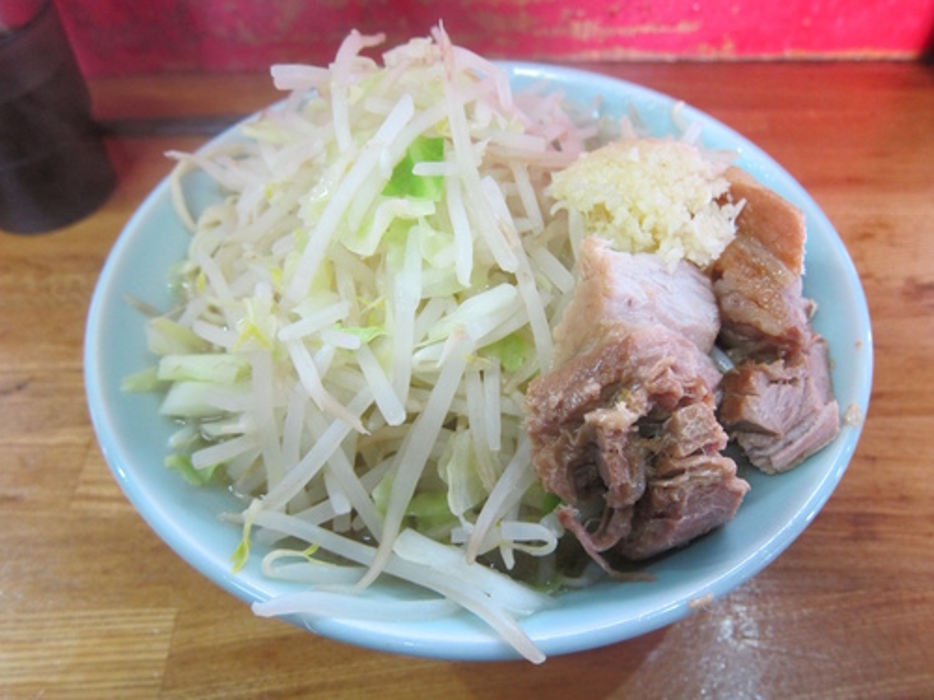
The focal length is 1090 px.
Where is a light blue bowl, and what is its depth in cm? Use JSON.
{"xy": [572, 613], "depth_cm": 27.2}
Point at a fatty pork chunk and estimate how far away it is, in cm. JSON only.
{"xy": [632, 409], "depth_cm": 26.7}
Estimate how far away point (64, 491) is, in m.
0.370
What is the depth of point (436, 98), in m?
0.328
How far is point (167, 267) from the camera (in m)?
0.367
